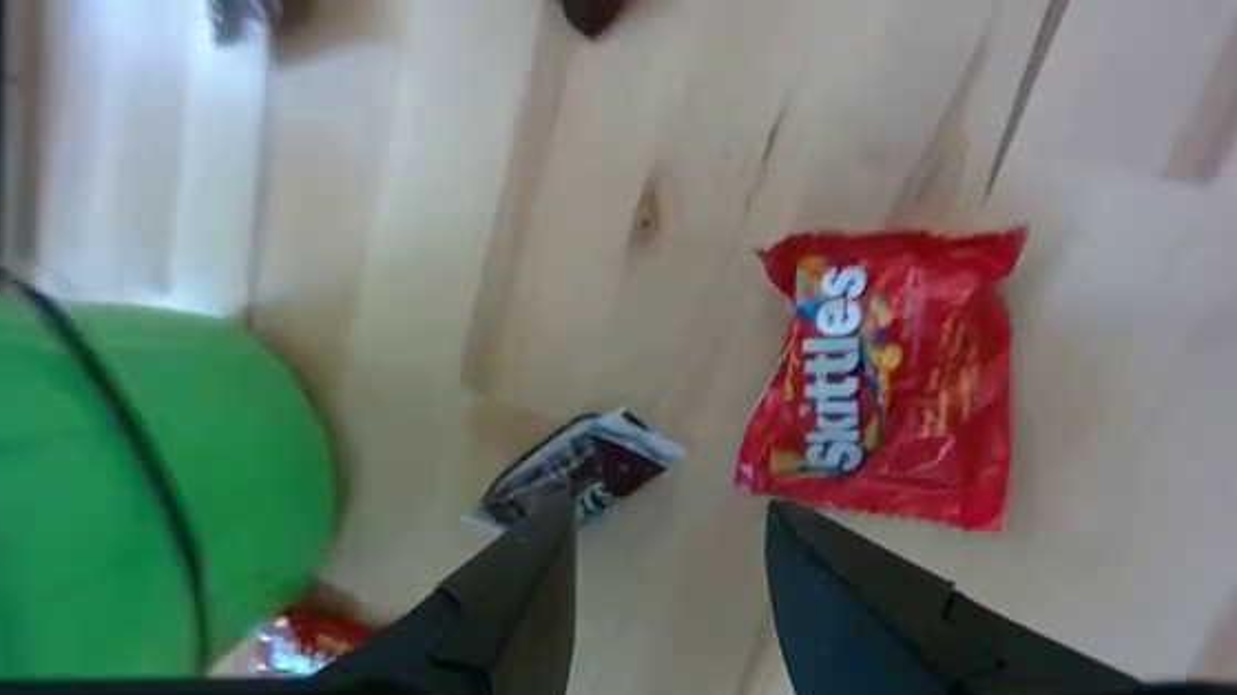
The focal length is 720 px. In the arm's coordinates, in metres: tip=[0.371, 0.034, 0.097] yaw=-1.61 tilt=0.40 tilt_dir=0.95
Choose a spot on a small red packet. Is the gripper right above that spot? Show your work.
Small red packet: pixel (879, 421)
Where the gripper would land: (762, 430)
Offset right in the image: about 0.031 m
Offset up in the image: about 0.005 m
Image right, in the arm's axes = (cos(yaw), sin(yaw)) = (cos(-1.61), sin(-1.61)) = (-0.039, -0.999)
Image up, in the arm's axes = (-sin(yaw), cos(yaw)) = (0.999, -0.039)
Move = offset right * image right + offset up * image up = 0.031 * (-0.039, -0.999) + 0.005 * (0.999, -0.039) = (0.004, -0.031) m
New position = tip + move = (0.371, 0.034) + (0.004, -0.031) = (0.375, 0.003) m
Distance to move = sqrt(0.004^2 + (-0.031)^2) = 0.031 m
Lined up (within 0.02 m)? 0.031 >= 0.02, so no
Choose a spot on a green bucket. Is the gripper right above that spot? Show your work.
Green bucket: pixel (38, 572)
Where the gripper would land: (762, 430)
Offset right in the image: about -0.122 m
Offset up in the image: about -0.016 m
Image right, in the arm's axes = (cos(yaw), sin(yaw)) = (cos(-1.61), sin(-1.61)) = (-0.039, -0.999)
Image up, in the arm's axes = (-sin(yaw), cos(yaw)) = (0.999, -0.039)
Move = offset right * image right + offset up * image up = -0.122 * (-0.039, -0.999) + (-0.016) * (0.999, -0.039) = (-0.011, 0.123) m
New position = tip + move = (0.371, 0.034) + (-0.011, 0.123) = (0.360, 0.157) m
Distance to move = sqrt((-0.011)^2 + 0.123^2) = 0.123 m
Lined up (within 0.02 m)? 0.123 >= 0.02, so no
